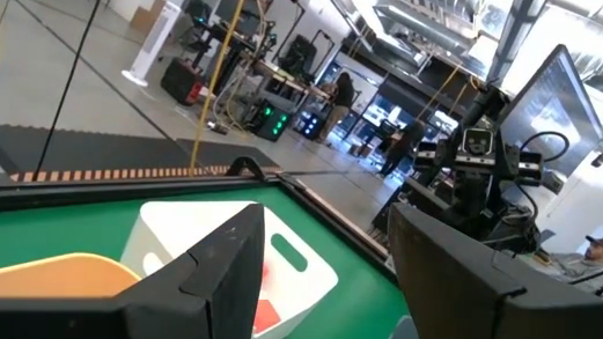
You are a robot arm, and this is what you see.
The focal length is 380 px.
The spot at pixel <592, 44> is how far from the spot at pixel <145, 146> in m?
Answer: 3.97
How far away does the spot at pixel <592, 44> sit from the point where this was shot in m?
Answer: 3.42
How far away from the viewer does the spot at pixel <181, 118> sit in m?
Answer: 3.77
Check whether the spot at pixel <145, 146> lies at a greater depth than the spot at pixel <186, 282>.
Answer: yep
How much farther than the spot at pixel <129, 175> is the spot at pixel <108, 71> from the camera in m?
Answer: 1.49
